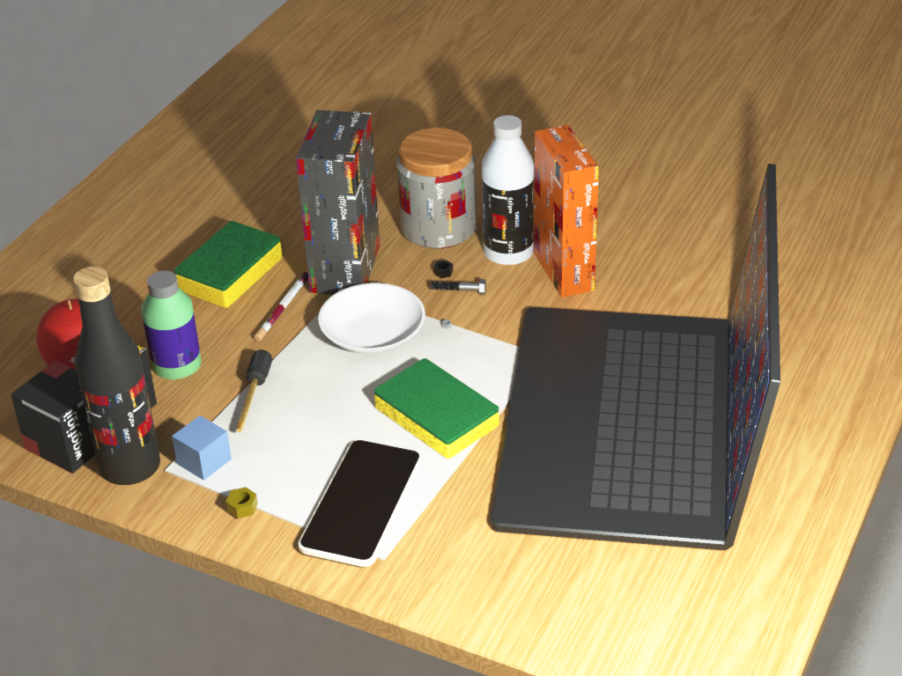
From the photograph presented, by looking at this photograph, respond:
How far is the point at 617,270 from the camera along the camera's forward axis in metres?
1.834

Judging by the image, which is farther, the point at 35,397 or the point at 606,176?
the point at 606,176

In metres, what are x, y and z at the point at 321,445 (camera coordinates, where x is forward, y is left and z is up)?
(1.624, 0.127, -0.106)

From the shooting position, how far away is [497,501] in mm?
1544

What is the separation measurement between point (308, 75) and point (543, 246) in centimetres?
52.7

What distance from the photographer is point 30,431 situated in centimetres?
160.8

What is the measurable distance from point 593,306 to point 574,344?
0.271ft

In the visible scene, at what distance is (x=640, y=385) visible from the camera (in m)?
1.663

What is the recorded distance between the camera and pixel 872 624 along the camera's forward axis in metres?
2.536

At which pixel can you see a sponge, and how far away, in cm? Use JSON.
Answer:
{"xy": [228, 263], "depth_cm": 181.4}

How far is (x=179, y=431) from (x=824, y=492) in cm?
62.0

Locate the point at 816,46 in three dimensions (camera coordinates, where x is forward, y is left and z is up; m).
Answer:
(2.204, -0.489, 0.391)

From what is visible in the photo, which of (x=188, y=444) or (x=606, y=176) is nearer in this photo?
(x=188, y=444)

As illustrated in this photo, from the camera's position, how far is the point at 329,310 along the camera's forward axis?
5.771ft

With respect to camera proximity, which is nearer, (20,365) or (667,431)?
(667,431)

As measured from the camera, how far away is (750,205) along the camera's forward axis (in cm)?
192.4

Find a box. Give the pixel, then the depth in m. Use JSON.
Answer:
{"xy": [565, 209], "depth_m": 1.725}

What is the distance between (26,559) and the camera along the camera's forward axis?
269.1 cm

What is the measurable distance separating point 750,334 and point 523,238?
0.365 m
